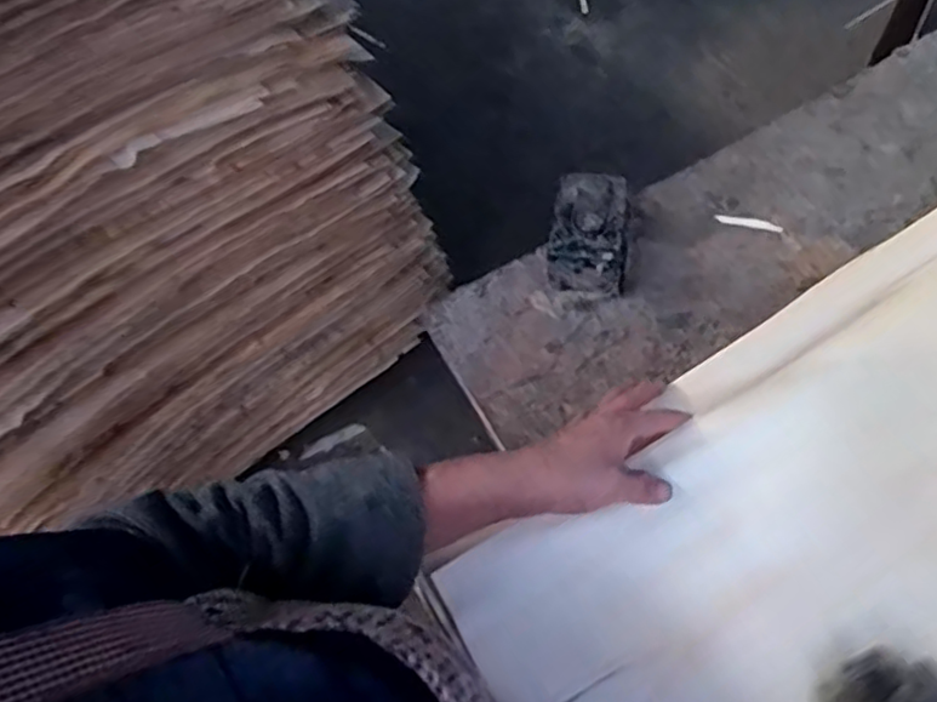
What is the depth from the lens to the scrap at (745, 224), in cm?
77.8
